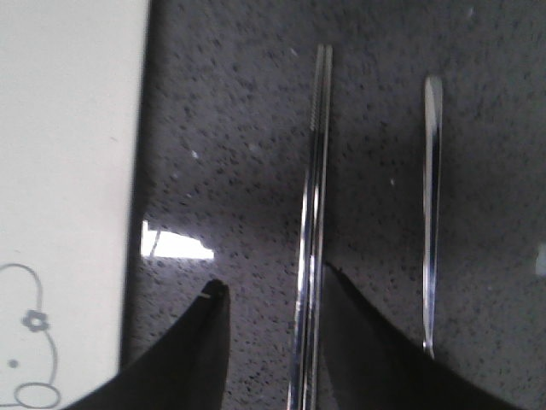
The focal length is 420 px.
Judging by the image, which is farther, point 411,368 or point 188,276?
point 188,276

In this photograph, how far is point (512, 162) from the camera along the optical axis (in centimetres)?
20.6

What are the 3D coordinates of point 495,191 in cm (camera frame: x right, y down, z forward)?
(11.0, -0.2, 20.7)

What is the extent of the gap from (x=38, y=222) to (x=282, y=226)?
0.110 meters

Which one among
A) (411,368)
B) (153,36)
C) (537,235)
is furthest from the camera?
(537,235)

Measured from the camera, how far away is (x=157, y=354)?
7.8 cm

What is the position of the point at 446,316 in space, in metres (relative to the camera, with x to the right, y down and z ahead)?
(0.089, 0.061, 0.213)

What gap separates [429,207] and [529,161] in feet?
0.177

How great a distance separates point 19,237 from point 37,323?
0.040 meters

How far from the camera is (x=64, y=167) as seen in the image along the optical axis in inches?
7.39

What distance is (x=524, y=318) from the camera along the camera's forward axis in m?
0.217

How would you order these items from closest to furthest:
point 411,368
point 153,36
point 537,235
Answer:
point 411,368 < point 153,36 < point 537,235

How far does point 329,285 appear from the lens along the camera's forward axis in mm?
108

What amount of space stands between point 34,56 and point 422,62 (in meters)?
0.173

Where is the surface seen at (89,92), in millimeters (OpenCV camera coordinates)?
(-79, -45, 185)

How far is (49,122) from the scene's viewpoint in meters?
0.185

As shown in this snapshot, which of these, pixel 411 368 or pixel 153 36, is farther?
pixel 153 36

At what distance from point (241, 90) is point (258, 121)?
1.6cm

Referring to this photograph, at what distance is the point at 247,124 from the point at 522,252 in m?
0.151

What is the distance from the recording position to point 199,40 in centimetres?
18.8

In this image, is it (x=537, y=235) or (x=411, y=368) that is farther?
(x=537, y=235)

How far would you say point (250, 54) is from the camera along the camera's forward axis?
191 mm

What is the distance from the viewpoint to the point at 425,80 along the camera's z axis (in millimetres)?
198
